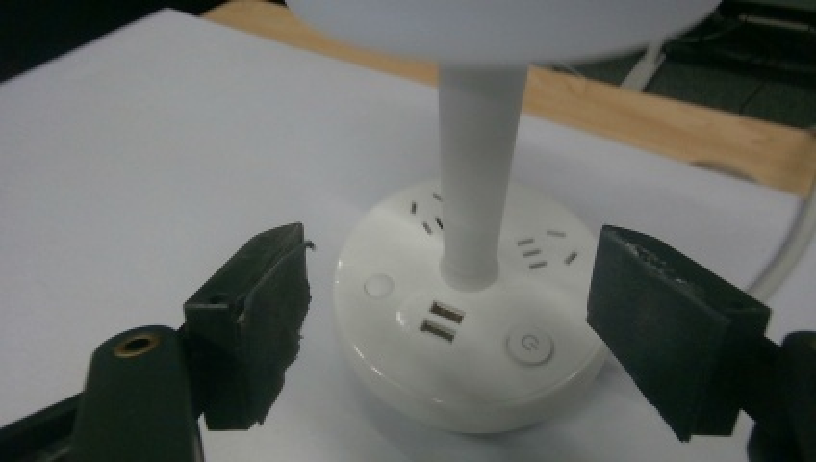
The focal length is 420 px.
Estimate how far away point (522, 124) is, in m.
0.285
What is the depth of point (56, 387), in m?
0.185
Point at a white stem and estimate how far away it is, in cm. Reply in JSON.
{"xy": [480, 91], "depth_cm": 10.4}
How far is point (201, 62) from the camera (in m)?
0.374
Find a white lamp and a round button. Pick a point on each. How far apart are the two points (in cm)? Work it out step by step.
White lamp: pixel (472, 343), depth ≈ 15.3 cm
Round button: pixel (528, 339), depth ≈ 15.2 cm
Offset across the image ≈ 2.0 cm
Depth offset = 15.3 - 15.2 = 0.1 cm
Total distance = √(offset across the image² + depth offset²) = √(2.0² + 0.1²) = 2.0 cm
